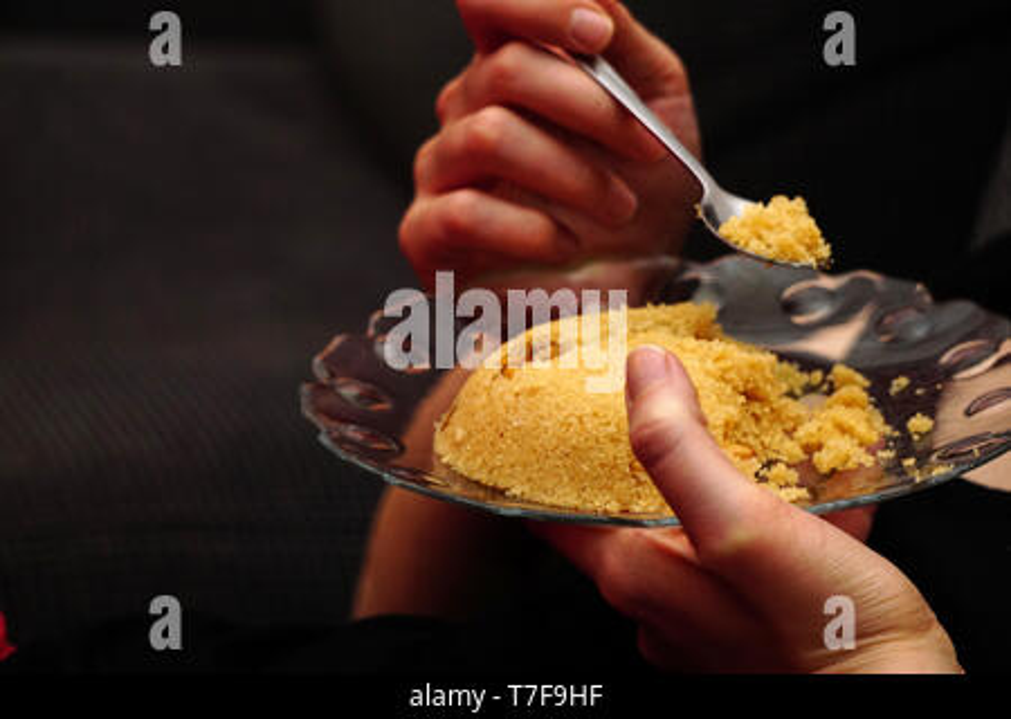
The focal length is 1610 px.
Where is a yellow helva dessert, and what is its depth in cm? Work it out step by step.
Position in the image: (591, 425)
Opposite edges: (439, 421), (875, 412)
Size in the image = sqrt((875 - 439)**2 + (421 - 412)**2) = 436 px
Actual size ~ 12.5 cm
Depth = focal length * actual size / size in the image = 1610 * 12.5 / 436 = 46.2 cm
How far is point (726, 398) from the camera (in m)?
0.468
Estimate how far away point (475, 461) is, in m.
0.457
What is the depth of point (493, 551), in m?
0.624
